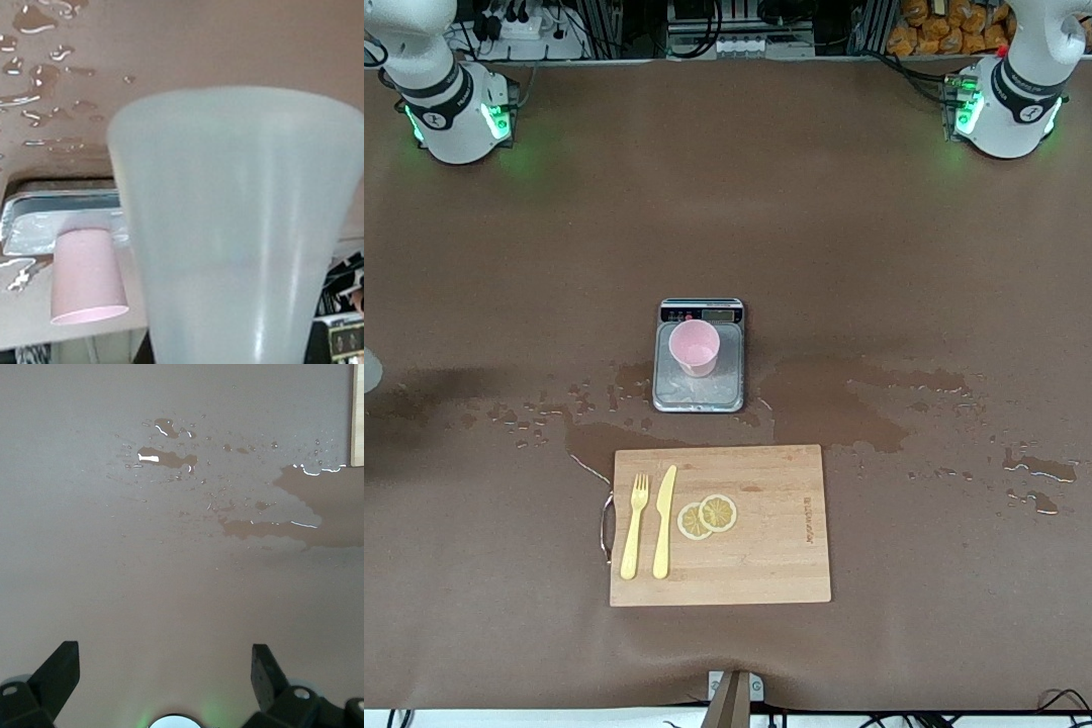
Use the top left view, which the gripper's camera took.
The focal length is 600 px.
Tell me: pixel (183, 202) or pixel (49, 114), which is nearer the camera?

Pixel (183, 202).

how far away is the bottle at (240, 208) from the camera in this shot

~130 millimetres.

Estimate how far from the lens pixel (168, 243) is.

~137 millimetres.

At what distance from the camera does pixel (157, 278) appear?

~141 millimetres.

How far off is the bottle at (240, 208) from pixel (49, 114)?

~371 millimetres.

